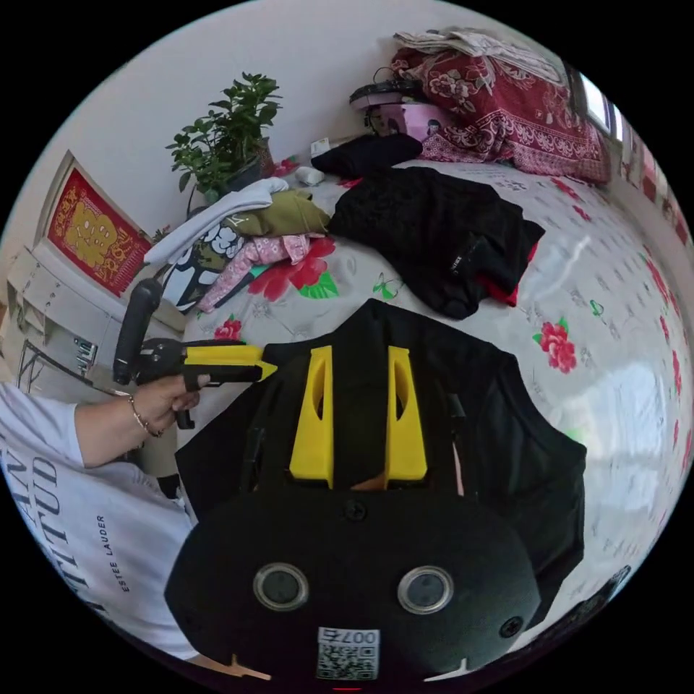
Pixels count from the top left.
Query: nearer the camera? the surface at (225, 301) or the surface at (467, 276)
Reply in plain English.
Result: Pretty sure it's the surface at (467, 276).
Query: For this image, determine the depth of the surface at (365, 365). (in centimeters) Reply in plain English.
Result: 25.8cm from the camera.
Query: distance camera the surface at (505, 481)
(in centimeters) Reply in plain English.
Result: Roughly 16.5cm from the viewpoint.
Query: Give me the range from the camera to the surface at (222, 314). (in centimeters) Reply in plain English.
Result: Approximately 39.1cm.
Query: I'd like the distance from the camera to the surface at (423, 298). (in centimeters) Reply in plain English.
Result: 27.6cm from the camera.
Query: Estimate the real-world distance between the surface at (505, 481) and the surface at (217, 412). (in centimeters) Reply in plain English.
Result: roughly 41.8cm
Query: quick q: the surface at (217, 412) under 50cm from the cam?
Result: Yes.
